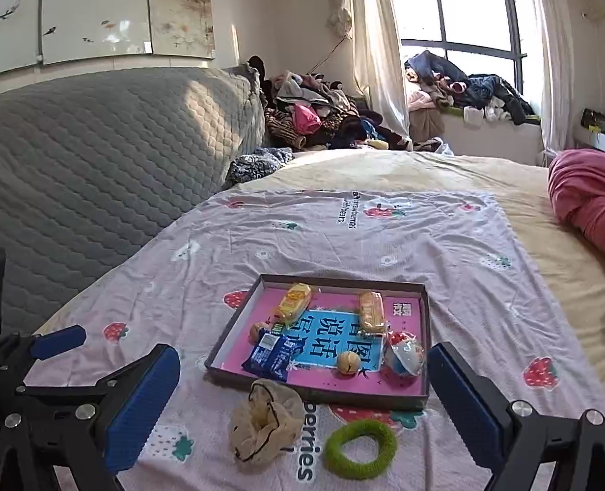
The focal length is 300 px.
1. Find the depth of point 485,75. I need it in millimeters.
The depth is 2341 millimeters.
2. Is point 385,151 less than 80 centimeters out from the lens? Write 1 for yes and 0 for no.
0
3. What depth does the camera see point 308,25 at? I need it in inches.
It's about 88.0 inches away.
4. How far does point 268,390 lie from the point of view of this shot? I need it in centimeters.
Roughly 32.6 centimeters from the viewpoint.
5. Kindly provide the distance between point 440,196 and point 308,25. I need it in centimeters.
About 234.0 centimeters apart.
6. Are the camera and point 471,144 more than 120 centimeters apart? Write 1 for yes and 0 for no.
1
